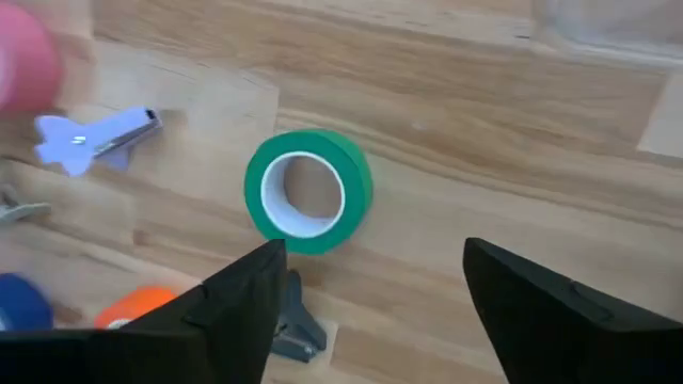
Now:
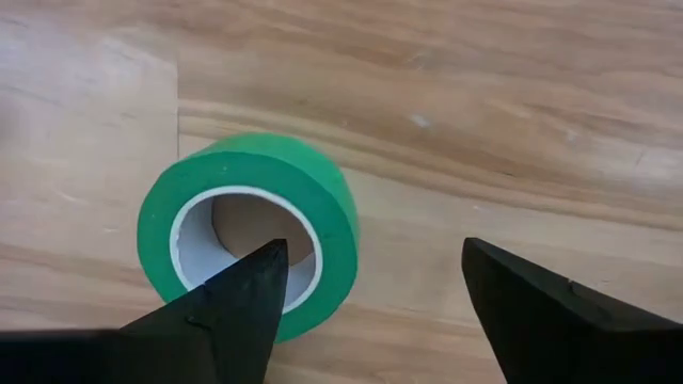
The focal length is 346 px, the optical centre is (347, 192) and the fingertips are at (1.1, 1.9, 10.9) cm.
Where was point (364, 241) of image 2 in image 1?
[376, 202]
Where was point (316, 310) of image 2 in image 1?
[335, 237]
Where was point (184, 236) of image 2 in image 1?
[268, 185]
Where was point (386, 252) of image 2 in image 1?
[391, 209]
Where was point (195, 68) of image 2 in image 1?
[290, 90]
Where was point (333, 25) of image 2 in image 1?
[371, 69]
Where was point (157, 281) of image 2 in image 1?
[254, 214]
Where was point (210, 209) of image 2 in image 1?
[284, 171]
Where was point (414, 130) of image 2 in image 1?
[415, 132]
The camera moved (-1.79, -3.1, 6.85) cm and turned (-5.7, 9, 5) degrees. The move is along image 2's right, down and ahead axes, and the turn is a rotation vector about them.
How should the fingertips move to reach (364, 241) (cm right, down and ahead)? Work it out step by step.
Match in image 1: (376, 202)
Lens distortion: small
Corrected for the turn = (376, 202) rotated by (5.7, -9, -5) degrees = (321, 167)
Disparity in y = 167 - 241 = -74 px
Pixels from centre = 167 - 192 = -25 px
Depth = (focal length · move down - pixels from centre · move ahead) / disparity = (346 · (-3.1) - (-25) · 6.85) / (-74) = (-1072.6 - (-171.25)) / (-74) = -901.35 / (-74) = 12.2 cm
Right of the camera = (x - centre x) · depth / focal length = (364 - 347) · 12.2 / 346 = 0.6 cm
Down from the camera = (y - centre y) · depth / focal length = (241 - 192) · 12.2 / 346 = 1.7 cm
From the fingertips = (right, down, depth) - fingertips = (0.6, 1.7, 12.2) - (1.1, 1.9, 10.9) = (-0.5, -0.2, 1.3) cm
If I closed now, would that point be between the fingertips? maybe
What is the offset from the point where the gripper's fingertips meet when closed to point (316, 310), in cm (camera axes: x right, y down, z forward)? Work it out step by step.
Match in image 1: (335, 237)
Lens distortion: small
Corrected for the turn = (335, 237) rotated by (5.7, -9, -5) degrees = (283, 206)
Disparity in y = 206 - 310 = -104 px
Pixels from centre = 206 - 192 = 14 px
Depth = (focal length · move down - pixels from centre · move ahead) / disparity = (346 · (-3.1) - 14 · 6.85) / (-104) = (-1072.6 - 95.9) / (-104) = -1168.5 / (-104) = 11.2 cm
Right of the camera = (x - centre x) · depth / focal length = (316 - 347) · 11.2 / 346 = -1.0 cm
Down from the camera = (y - centre y) · depth / focal length = (310 - 192) · 11.2 / 346 = 3.8 cm
From the fingertips = (right, down, depth) - fingertips = (-1.0, 3.8, 11.2) - (1.1, 1.9, 10.9) = (-2.1, 1.9, 0.3) cm
If I closed now, would that point be between the fingertips? no
